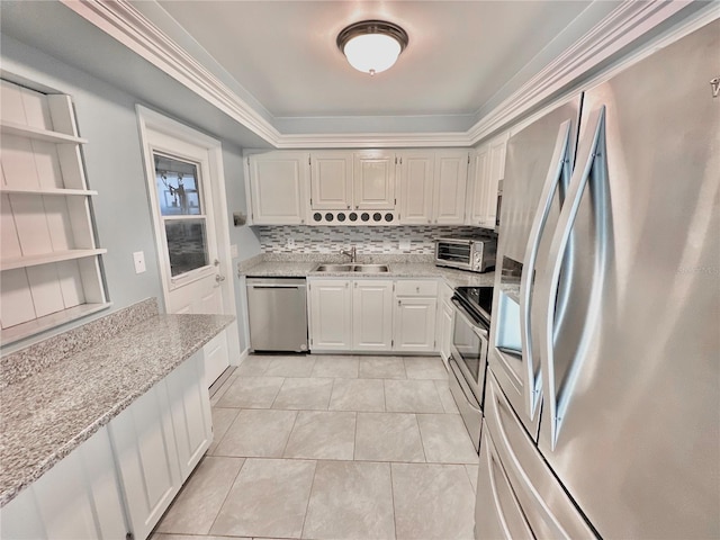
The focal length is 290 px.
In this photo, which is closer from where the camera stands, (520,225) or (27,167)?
(520,225)

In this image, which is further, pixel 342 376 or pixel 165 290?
pixel 342 376

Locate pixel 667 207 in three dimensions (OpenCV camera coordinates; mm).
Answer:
(510, -104, 484)

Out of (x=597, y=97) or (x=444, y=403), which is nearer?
(x=597, y=97)

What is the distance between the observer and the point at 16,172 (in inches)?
45.9

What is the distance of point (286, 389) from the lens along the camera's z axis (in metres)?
2.59

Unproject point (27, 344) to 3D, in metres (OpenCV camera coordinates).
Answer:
(-1.31, 0.30, 1.15)

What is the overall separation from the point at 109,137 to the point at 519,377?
85.5 inches

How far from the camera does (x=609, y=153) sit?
585 mm

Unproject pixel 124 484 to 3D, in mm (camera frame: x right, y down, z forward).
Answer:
(-971, 883, 1202)

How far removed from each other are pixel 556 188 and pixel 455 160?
8.30 feet

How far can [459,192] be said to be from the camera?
3.09 m

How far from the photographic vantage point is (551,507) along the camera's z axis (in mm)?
736

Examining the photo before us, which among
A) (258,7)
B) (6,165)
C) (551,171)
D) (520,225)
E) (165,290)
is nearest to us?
(551,171)

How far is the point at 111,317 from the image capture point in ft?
4.94

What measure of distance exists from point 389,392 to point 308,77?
103 inches

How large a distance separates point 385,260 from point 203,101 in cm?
236

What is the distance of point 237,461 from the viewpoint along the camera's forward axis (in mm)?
1845

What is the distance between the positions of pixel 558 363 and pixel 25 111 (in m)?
2.10

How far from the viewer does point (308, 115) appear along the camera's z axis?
305 centimetres

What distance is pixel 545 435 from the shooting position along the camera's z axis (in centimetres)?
76

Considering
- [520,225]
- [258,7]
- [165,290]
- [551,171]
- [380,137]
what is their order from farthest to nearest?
[380,137], [165,290], [258,7], [520,225], [551,171]

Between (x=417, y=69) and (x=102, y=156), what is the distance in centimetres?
200
